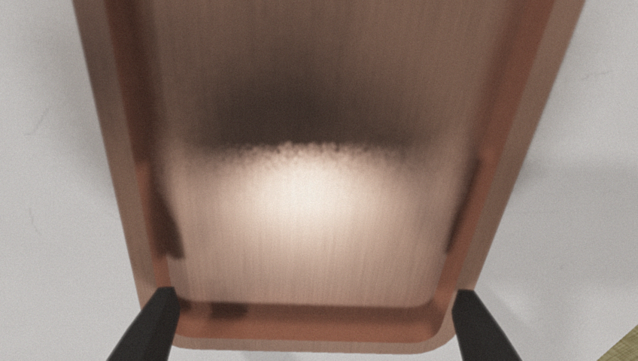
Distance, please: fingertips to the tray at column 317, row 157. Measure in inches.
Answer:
1.8 inches
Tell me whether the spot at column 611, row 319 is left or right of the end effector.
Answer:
right
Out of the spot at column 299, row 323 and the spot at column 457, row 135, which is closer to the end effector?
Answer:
the spot at column 299, row 323
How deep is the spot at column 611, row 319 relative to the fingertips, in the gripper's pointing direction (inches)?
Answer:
0.8 inches
